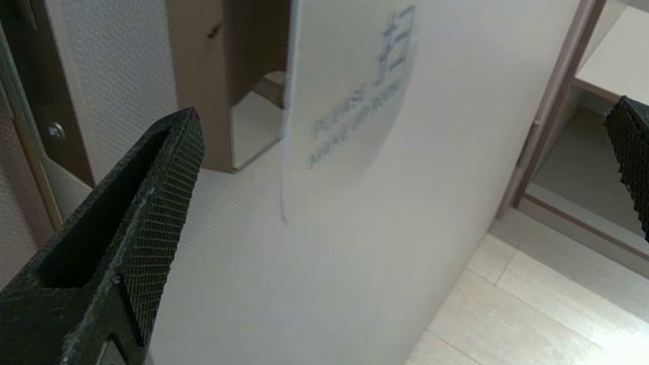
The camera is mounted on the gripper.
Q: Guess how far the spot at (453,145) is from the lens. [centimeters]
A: Approximately 63.8 centimeters.
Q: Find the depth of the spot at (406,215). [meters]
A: The spot at (406,215) sits about 0.600 meters away.
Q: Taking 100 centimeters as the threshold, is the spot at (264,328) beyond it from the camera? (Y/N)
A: N
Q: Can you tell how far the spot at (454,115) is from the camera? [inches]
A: It's 23.1 inches away.
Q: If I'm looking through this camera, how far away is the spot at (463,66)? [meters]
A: Its depth is about 0.532 meters.
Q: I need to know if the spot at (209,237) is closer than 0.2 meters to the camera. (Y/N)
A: N
